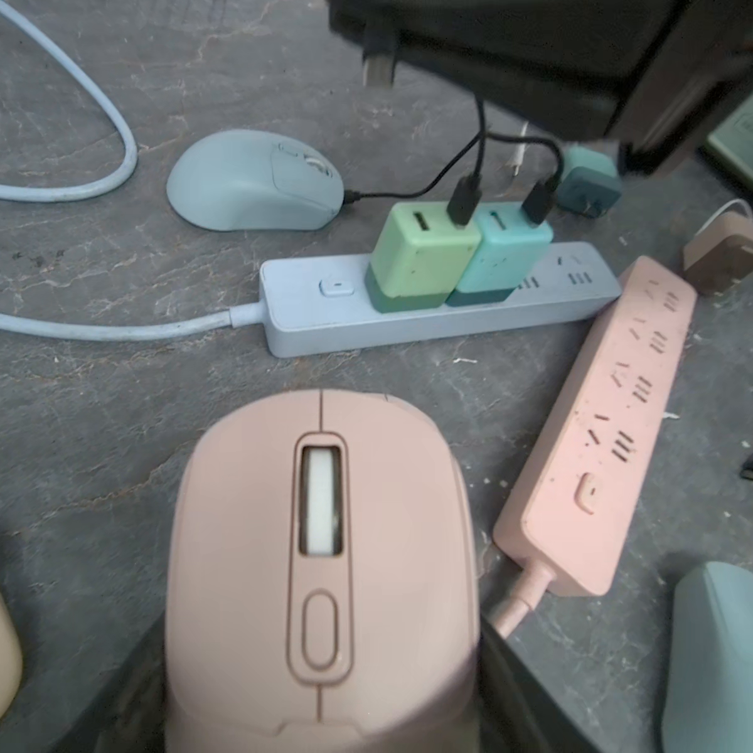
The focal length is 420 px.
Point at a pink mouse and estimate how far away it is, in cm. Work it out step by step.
Location: (319, 555)
Endpoints: (169, 571), (475, 571)
Span in pixels = 475 − 169 = 306 px
True span ≈ 5.5 cm
Distance from the camera = focal length × true span / span in pixels = 420 × 5.5 / 306 = 7.5 cm
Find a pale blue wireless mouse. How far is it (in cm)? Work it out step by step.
Location: (254, 183)
Endpoints: (167, 180), (342, 180)
Span in pixels = 342 − 167 = 175 px
True span ≈ 10.8 cm
Distance from the camera = focal length × true span / span in pixels = 420 × 10.8 / 175 = 25.9 cm
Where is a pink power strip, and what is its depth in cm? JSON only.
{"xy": [614, 417], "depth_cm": 22.0}
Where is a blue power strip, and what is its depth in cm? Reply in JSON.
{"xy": [307, 320], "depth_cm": 21.1}
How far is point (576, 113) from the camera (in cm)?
10.5
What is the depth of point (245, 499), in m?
0.079
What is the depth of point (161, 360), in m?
0.216
